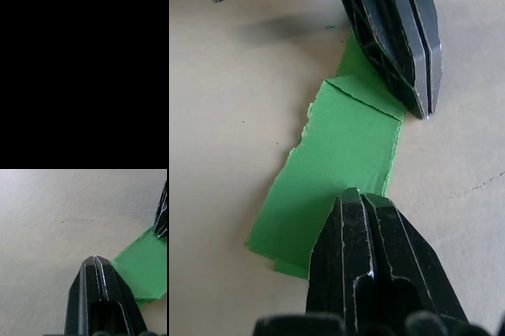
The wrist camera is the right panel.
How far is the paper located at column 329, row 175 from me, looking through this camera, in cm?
around 11.1 cm
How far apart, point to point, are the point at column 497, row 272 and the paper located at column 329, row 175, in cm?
around 7.3 cm
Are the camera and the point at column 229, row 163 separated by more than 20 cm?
no
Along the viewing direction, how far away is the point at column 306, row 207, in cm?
around 10.6 cm
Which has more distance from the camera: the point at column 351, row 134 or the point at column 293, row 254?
the point at column 351, row 134
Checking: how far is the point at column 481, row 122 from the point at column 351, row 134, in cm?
around 6.0 cm
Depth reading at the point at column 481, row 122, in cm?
around 12.3 cm
